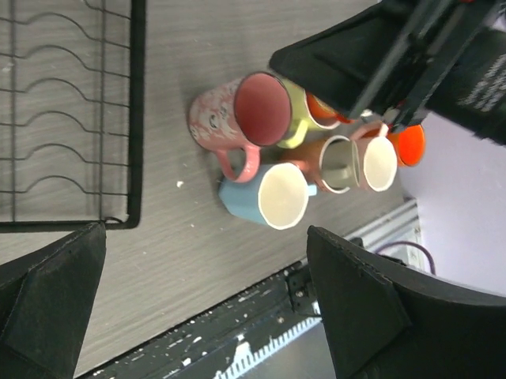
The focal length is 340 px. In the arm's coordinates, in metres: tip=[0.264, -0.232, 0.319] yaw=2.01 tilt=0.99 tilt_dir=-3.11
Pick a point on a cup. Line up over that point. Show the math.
Cup: at (328, 165)
Spot straight below the gripper: (80, 208)
Offset right in the image ~ 0.303 m
Offset up in the image ~ 0.054 m
Image right, in the arm's axes = (cos(yaw), sin(yaw)) = (cos(2.01), sin(2.01)) = (-0.425, 0.905)
Image up, in the arm's axes = (-sin(yaw), cos(yaw)) = (-0.905, -0.425)
Move = offset right * image right + offset up * image up = 0.303 * (-0.425, 0.905) + 0.054 * (-0.905, -0.425) = (-0.178, 0.251) m
Target = tip + move = (0.264, -0.232) + (-0.178, 0.251) = (0.086, 0.019) m
Distance to move = sqrt((-0.178)**2 + 0.251**2) = 0.308 m
Lined up before the move (within 0.02 m)? 0.308 >= 0.02, so no
